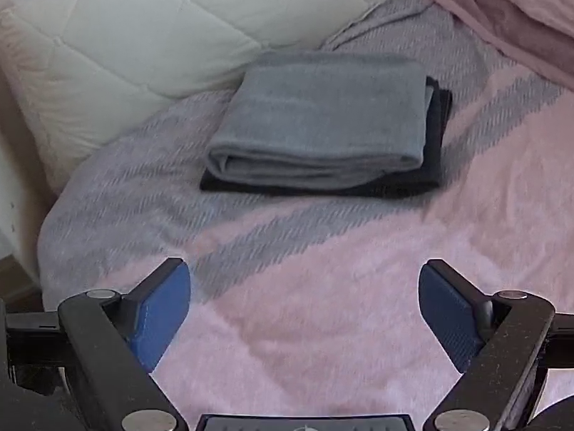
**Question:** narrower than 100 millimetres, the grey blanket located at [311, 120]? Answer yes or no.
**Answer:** no

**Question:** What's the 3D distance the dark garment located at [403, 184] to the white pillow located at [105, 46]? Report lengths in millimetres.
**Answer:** 518 millimetres

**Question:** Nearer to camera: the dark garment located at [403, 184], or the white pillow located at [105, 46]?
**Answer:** the dark garment

